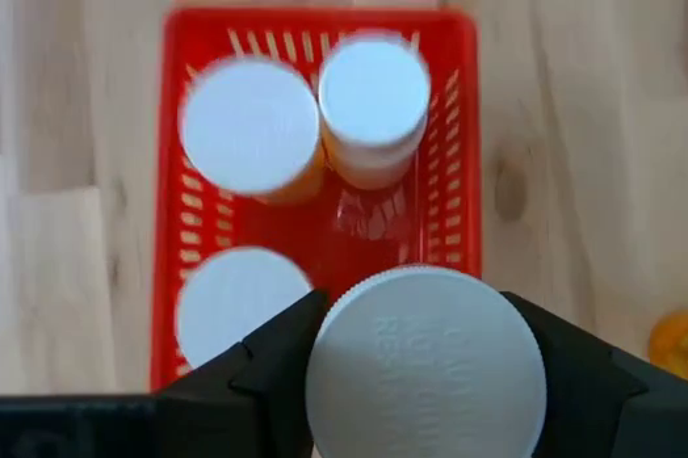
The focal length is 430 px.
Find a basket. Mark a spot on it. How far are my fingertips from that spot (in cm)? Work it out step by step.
Where the fingertips would meet: pixel (419, 314), depth ≈ 11.0 cm
Basket: pixel (364, 221), depth ≈ 20.2 cm
Ahead = object depth − fingertip depth = 20.2 − 11.0 = 9.2 cm
Right of the fingertips ≈ -1.7 cm
Down from the fingertips ≈ -2.8 cm
Straight-line distance = √(ahead² + right² + down²) = √(9.2² + (-1.7)² + (-2.8)²) = 9.8 cm
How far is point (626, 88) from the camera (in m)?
0.21
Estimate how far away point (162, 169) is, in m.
0.15
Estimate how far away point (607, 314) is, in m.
0.20
